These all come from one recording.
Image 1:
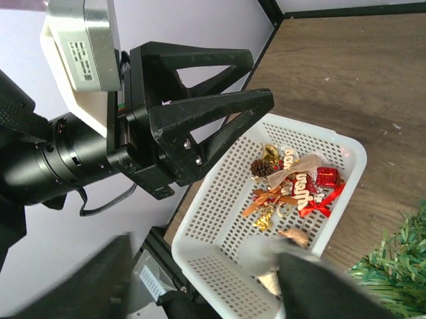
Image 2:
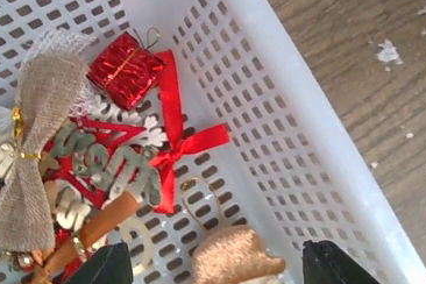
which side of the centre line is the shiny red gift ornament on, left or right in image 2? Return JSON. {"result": "left"}
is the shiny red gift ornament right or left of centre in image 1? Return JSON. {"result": "right"}
